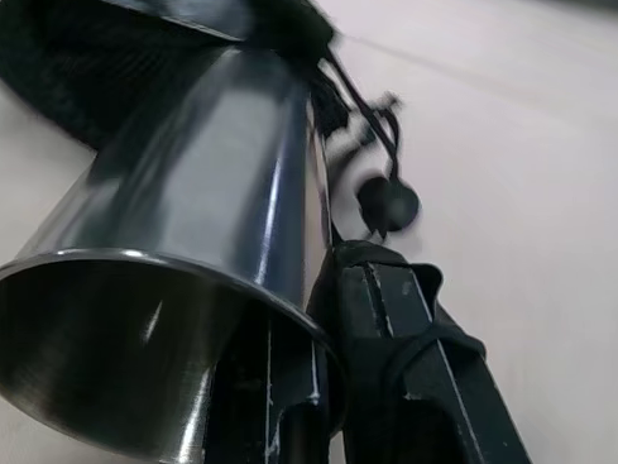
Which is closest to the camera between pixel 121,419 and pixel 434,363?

pixel 434,363

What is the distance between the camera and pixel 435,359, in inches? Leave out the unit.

2.5

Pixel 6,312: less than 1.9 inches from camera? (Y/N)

N

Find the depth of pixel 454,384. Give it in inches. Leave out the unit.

2.4

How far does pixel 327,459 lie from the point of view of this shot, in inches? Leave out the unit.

2.4

